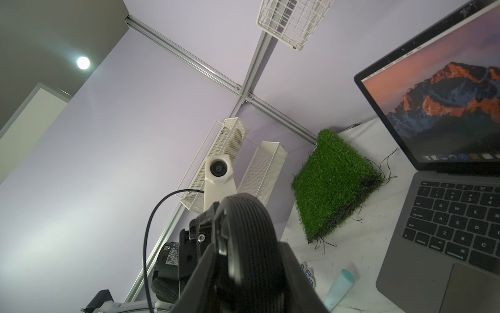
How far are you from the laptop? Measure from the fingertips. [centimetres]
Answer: The gap from the gripper tips to the laptop is around 31.3 cm.
